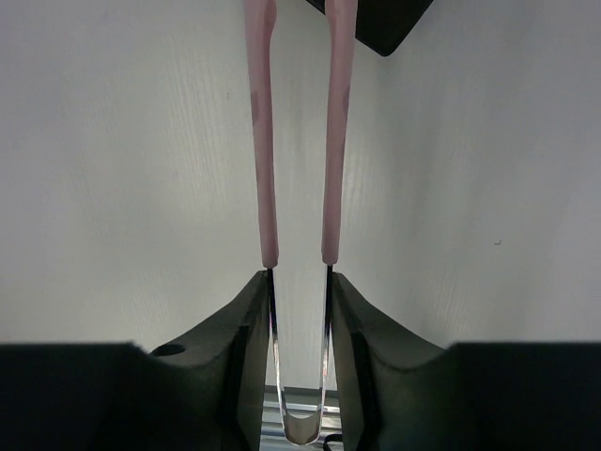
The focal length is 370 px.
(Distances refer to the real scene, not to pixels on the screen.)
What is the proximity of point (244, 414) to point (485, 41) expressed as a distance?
21.6 centimetres

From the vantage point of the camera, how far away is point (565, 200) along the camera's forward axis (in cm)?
24.2

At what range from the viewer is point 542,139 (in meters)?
0.222

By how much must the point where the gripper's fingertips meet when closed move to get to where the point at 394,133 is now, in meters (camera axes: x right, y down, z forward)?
(0.058, -0.079, 0.079)

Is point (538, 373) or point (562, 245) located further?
point (562, 245)

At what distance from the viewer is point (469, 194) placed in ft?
0.808

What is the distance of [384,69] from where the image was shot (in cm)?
20.9

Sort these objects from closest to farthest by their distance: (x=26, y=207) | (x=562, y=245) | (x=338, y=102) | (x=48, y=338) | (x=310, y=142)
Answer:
1. (x=338, y=102)
2. (x=310, y=142)
3. (x=562, y=245)
4. (x=26, y=207)
5. (x=48, y=338)

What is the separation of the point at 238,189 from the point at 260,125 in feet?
0.423

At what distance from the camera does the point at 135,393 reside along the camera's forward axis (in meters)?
0.035

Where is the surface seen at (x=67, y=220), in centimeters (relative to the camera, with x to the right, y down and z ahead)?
(-18.7, -0.7, 28.7)

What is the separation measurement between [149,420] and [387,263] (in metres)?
0.257

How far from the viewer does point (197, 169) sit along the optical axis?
0.832ft

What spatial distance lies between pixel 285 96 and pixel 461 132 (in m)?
0.110

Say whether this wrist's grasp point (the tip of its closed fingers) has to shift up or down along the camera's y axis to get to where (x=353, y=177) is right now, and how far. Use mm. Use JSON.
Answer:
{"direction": "up", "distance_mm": 54}

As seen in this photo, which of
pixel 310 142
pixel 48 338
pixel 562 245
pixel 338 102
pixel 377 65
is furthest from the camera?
pixel 48 338

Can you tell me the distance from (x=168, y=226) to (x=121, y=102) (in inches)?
3.69

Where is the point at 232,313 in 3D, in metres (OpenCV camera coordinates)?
(-0.019, 0.022, 0.097)

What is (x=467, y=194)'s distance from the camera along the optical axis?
246 millimetres

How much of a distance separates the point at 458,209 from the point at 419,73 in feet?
0.317

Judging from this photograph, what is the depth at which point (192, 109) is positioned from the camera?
23.1 centimetres

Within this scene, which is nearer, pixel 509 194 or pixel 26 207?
pixel 509 194

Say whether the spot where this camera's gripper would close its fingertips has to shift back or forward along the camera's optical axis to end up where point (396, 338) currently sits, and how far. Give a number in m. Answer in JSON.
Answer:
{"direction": "back", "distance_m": 0.070}

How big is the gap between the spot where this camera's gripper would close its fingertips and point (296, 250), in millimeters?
134

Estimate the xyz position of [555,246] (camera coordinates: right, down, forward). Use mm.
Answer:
(181, 12, 262)

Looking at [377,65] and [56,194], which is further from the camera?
[56,194]

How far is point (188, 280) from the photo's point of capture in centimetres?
31.0
